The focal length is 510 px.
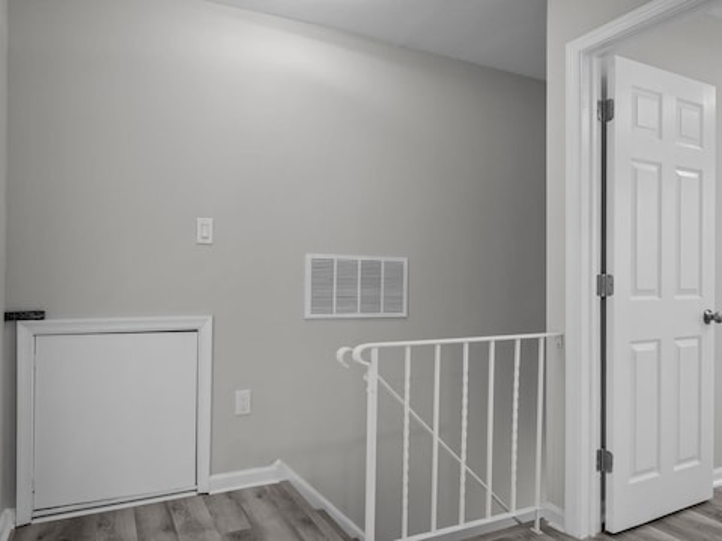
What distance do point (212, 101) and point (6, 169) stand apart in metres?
0.95

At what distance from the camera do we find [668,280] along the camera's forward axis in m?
2.35

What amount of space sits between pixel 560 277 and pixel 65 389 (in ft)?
7.19

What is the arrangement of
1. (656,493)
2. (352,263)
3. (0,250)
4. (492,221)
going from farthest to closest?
(492,221)
(352,263)
(656,493)
(0,250)

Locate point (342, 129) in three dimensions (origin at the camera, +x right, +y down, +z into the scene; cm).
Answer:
(-11, -79, 285)

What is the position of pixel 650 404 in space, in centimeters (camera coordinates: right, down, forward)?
(124, 58, 230)

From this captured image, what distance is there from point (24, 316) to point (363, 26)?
87.1 inches

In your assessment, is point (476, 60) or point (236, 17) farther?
point (476, 60)

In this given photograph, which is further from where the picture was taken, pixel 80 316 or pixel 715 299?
pixel 715 299

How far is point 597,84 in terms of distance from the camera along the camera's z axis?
2190mm

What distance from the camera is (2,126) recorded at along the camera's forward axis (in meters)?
1.92

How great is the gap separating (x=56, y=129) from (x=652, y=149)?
8.42 feet

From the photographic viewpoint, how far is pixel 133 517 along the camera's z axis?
210cm

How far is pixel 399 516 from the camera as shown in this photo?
3105 millimetres

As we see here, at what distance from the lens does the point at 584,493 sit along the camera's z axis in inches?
85.0

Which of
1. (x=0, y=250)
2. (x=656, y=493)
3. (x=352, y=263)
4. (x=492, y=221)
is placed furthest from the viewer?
(x=492, y=221)

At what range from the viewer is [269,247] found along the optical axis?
2.60 metres

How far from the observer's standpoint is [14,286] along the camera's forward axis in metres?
2.03

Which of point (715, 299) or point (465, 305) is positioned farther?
point (465, 305)

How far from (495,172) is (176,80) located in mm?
2105

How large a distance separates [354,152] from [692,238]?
1694 millimetres

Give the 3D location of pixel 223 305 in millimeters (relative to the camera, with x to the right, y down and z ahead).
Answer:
(-680, 174, 2463)

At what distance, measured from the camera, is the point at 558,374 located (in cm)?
228
